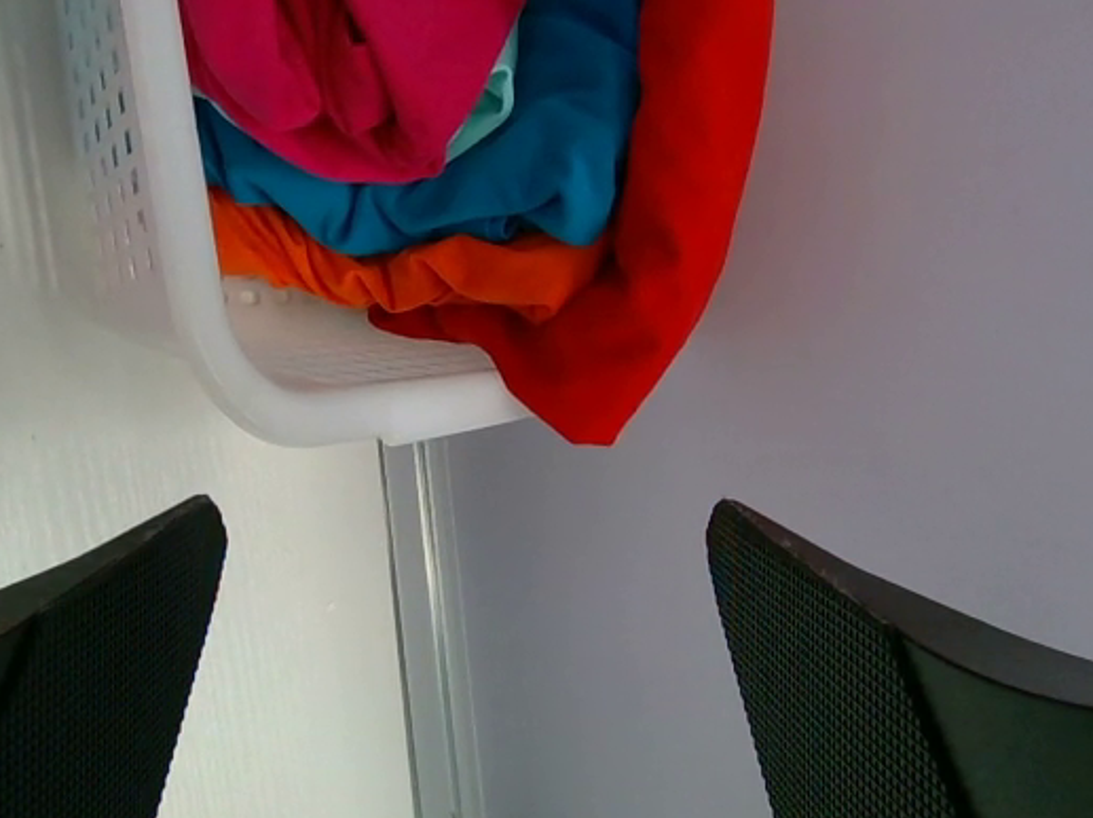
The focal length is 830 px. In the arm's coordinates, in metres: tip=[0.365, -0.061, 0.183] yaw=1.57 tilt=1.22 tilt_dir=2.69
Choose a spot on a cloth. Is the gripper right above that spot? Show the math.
Cloth: pixel (347, 28)
Going straight down, the gripper lands at: (51, 512)
Gap right in the picture ≈ 0.017 m
Gap up in the picture ≈ 0.125 m
Picture right, in the arm's axes = (cos(yaw), sin(yaw)) = (cos(1.57), sin(1.57)) = (0.001, 1.000)
Picture up, in the arm's axes = (-sin(yaw), cos(yaw)) = (-1.000, 0.001)
Move = gap right × picture right + gap up × picture up = 0.017 × (0.001, 1.000) + 0.125 × (-1.000, 0.001) = (-0.125, 0.017) m
Goal = tip + move = (0.365, -0.061) + (-0.125, 0.017) = (0.240, -0.044) m
Length of the move = √((-0.125)² + 0.017²) = 0.126 m
Lined up (within 0.02 m)? 0.126 ≥ 0.02, so no
